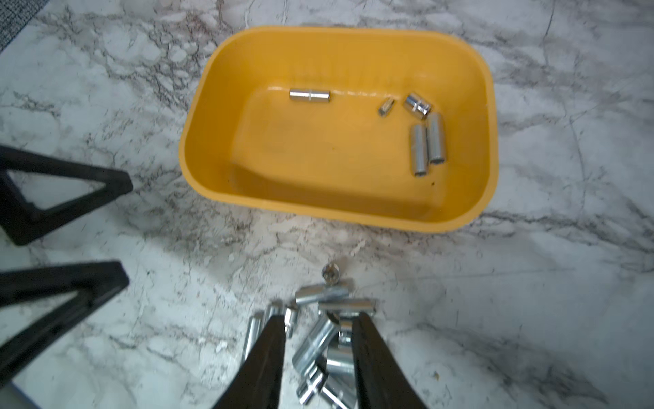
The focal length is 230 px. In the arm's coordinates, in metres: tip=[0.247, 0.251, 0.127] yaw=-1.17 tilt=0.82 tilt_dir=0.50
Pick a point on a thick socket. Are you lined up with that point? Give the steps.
Thick socket: pixel (325, 328)
Going straight down, the gripper lands at: (332, 309)
Error right in the image ≈ -0.005 m
Error up in the image ≈ -0.013 m
Image right, in the arm's axes = (cos(yaw), sin(yaw)) = (cos(-1.17), sin(-1.17)) = (0.390, -0.921)
Image up, in the arm's axes = (-sin(yaw), cos(yaw)) = (0.921, 0.390)
Move = error right × image right + error up × image up = -0.005 × (0.390, -0.921) + (-0.013) × (0.921, 0.390) = (-0.014, 0.000) m
New position = tip + move = (0.247, 0.251) + (-0.014, 0.000) = (0.233, 0.251) m
Distance to move = √((-0.014)² + 0.000²) = 0.014 m
Lined up (within 0.02 m)? 0.014 < 0.02, so yes
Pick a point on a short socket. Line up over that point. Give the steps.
Short socket: pixel (419, 107)
Going straight down, the gripper lands at: (332, 309)
Error right in the image ≈ 0.092 m
Error up in the image ≈ 0.181 m
Image right, in the arm's axes = (cos(yaw), sin(yaw)) = (cos(-1.17), sin(-1.17)) = (0.390, -0.921)
Image up, in the arm's axes = (-sin(yaw), cos(yaw)) = (0.921, 0.390)
Move = error right × image right + error up × image up = 0.092 × (0.390, -0.921) + 0.181 × (0.921, 0.390) = (0.203, -0.014) m
New position = tip + move = (0.247, 0.251) + (0.203, -0.014) = (0.450, 0.237) m
Distance to move = √(0.203² + (-0.014)²) = 0.203 m
Lined up before moving (within 0.02 m)? 0.203 ≥ 0.02, so no
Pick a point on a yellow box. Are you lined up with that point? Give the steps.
Yellow box: pixel (273, 152)
Going straight down, the gripper lands at: (332, 309)
Error right in the image ≈ -0.064 m
Error up in the image ≈ 0.148 m
Image right, in the arm's axes = (cos(yaw), sin(yaw)) = (cos(-1.17), sin(-1.17)) = (0.390, -0.921)
Image up, in the arm's axes = (-sin(yaw), cos(yaw)) = (0.921, 0.390)
Move = error right × image right + error up × image up = -0.064 × (0.390, -0.921) + 0.148 × (0.921, 0.390) = (0.111, 0.117) m
New position = tip + move = (0.247, 0.251) + (0.111, 0.117) = (0.358, 0.368) m
Distance to move = √(0.111² + 0.117²) = 0.161 m
Lined up (within 0.02 m)? 0.161 ≥ 0.02, so no
